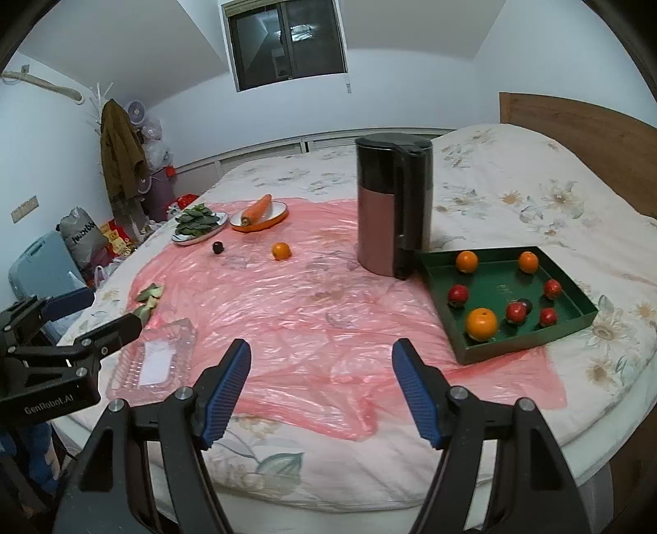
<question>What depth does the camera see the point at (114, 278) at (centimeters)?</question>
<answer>58.3cm</answer>
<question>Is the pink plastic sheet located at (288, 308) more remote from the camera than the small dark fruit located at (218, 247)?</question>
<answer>No</answer>
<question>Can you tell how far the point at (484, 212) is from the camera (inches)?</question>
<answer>22.8in</answer>
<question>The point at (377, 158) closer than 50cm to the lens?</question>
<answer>Yes</answer>
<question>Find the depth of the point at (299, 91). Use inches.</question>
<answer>65.0in</answer>
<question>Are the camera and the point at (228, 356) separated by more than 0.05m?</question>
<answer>Yes</answer>
